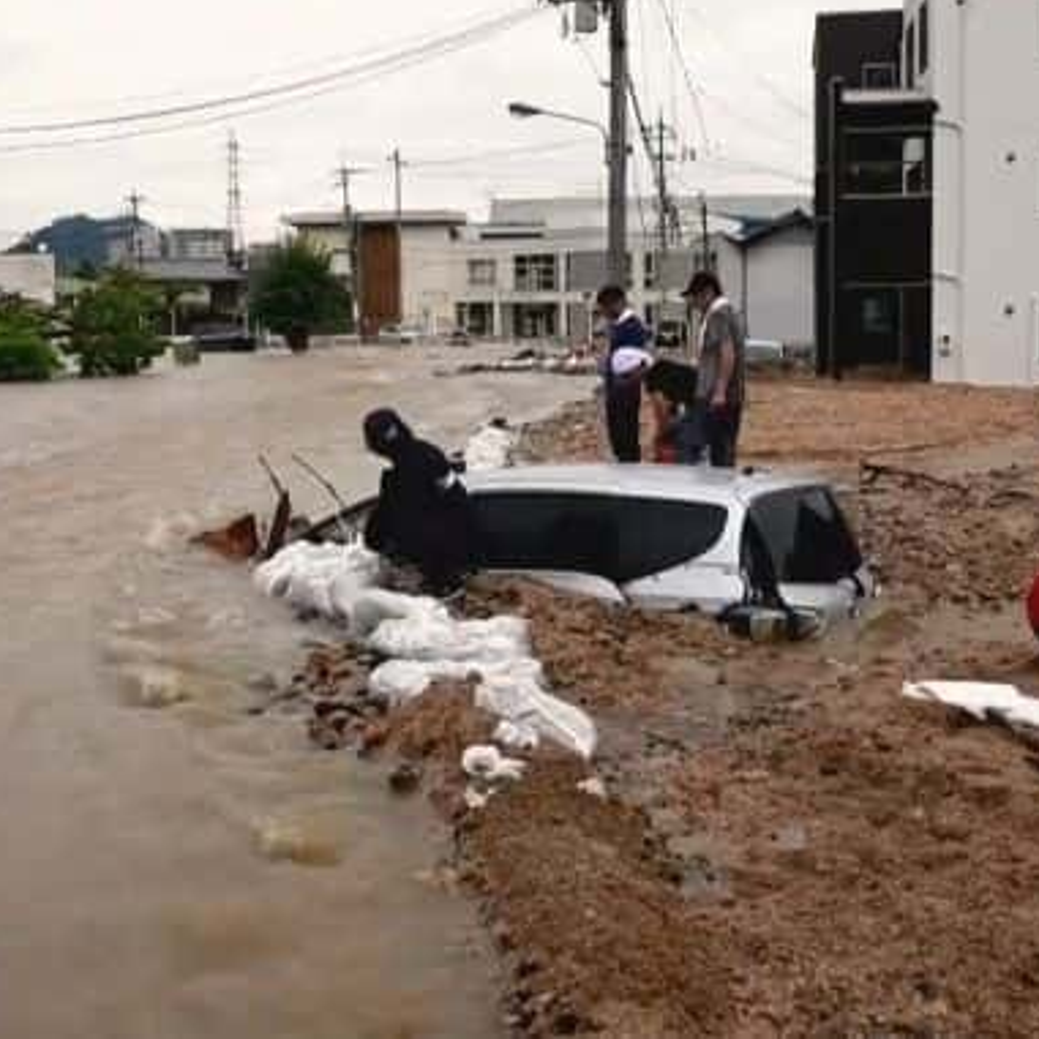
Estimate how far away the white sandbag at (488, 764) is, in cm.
681.2
